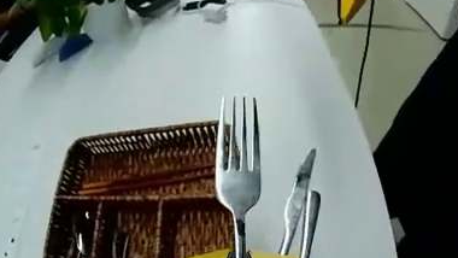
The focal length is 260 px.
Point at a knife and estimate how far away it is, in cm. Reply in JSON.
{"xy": [294, 207], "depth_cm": 29.4}
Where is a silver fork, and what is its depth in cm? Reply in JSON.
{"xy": [238, 181], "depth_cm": 13.1}
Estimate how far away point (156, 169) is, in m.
0.346
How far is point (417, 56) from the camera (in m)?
1.422
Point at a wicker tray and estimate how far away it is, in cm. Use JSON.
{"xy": [169, 220], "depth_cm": 28.4}
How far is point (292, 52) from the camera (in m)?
0.456
